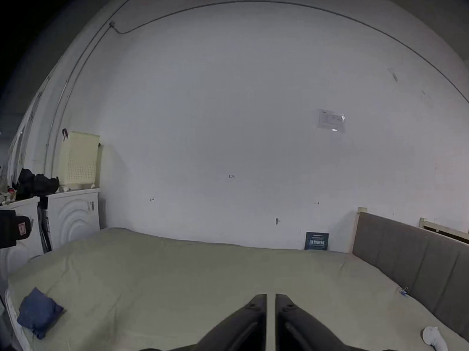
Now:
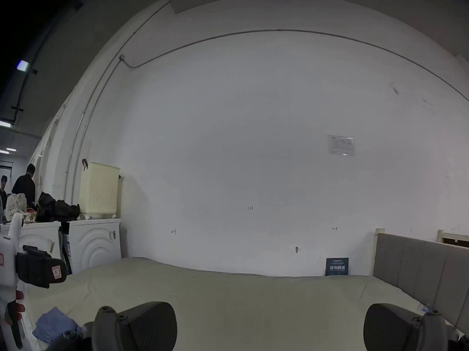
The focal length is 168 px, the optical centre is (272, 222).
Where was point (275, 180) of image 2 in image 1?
[259, 150]
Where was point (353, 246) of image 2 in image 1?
[334, 223]
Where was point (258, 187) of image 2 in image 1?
[242, 156]
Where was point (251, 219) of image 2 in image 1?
[232, 188]
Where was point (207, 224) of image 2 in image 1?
[187, 192]
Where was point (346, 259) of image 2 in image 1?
[326, 235]
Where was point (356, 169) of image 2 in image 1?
[344, 146]
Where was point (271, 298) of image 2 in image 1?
[248, 270]
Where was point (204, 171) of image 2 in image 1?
[187, 137]
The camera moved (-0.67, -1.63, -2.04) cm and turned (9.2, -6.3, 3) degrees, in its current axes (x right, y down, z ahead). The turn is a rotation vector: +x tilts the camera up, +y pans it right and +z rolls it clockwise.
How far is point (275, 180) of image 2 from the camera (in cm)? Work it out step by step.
In image 1: (259, 150)
Lens distortion: small
Without the rotation = (259, 150) rotated by (-9.2, 6.3, -3) degrees = (275, 181)
Disparity in y = 181 - 180 = 1 px, too small to triangulate
Estimated depth ≈ 117.8 cm
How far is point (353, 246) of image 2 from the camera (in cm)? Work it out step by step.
In image 1: (334, 223)
Lens distortion: too large to triangulate
Estimated depth ≈ 116.2 cm
